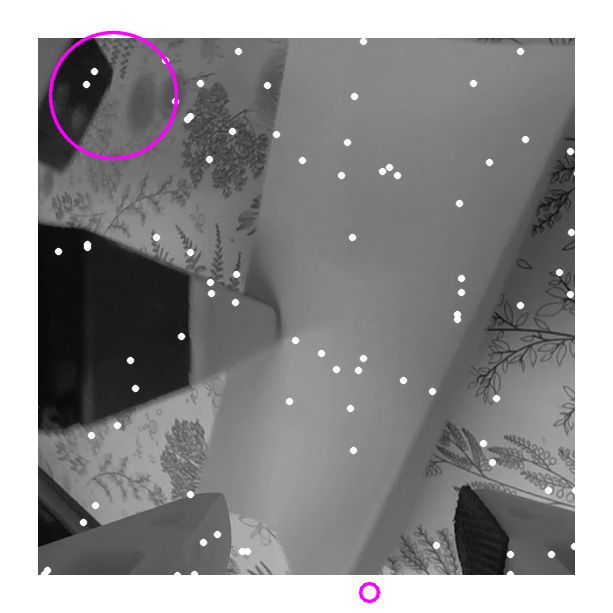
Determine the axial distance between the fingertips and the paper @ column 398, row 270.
0.078 m
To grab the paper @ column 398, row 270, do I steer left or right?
right
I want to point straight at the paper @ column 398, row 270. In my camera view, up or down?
up
